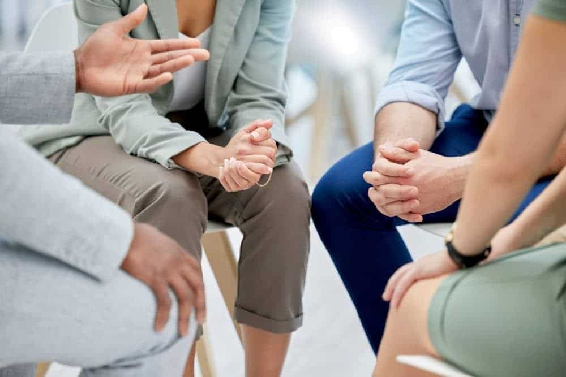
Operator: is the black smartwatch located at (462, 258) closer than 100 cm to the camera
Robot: No
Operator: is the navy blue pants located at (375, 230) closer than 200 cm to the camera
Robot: No
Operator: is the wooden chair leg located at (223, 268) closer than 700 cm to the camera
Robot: Yes
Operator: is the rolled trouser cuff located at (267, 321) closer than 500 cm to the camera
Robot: Yes
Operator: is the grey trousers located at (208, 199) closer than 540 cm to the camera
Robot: Yes
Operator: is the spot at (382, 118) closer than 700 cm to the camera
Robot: Yes
